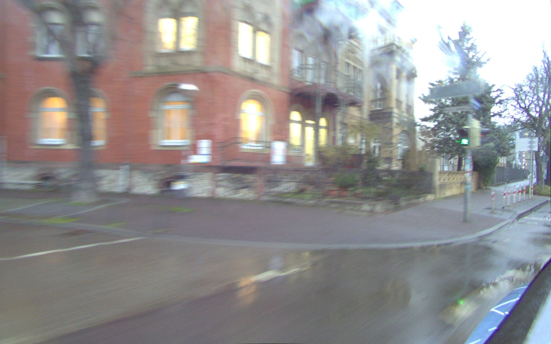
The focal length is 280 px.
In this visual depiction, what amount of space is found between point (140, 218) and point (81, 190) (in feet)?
11.6

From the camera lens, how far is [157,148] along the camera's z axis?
1248cm

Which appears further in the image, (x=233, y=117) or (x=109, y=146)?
(x=109, y=146)

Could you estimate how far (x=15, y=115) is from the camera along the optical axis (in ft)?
44.7

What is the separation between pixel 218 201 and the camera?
421 inches

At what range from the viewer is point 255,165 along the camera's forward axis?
36.5 feet

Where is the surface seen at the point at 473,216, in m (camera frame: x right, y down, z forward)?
(6.60, 1.50, 9.34)

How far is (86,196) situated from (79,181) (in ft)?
1.78

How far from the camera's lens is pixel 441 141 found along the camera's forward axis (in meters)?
20.3

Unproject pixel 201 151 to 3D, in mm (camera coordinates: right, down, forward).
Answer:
(-2954, -685, 11949)

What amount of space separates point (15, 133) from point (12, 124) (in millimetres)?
420

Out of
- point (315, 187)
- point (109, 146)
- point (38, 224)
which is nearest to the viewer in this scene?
point (38, 224)

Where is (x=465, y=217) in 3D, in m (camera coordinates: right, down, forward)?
(6.13, 1.50, 9.04)

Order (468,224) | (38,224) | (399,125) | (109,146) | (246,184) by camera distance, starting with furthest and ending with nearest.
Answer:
(399,125) → (109,146) → (246,184) → (468,224) → (38,224)

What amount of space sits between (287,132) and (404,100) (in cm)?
1718

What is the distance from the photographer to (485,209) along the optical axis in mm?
10857

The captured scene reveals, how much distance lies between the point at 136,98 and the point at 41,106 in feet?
17.2

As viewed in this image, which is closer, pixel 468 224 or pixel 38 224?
pixel 38 224

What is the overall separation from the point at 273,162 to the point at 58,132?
1081 cm

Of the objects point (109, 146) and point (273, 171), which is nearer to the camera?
point (273, 171)

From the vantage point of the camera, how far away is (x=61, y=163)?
1348 centimetres

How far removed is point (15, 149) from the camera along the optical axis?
1363 cm

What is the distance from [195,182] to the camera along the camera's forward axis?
12.0 meters
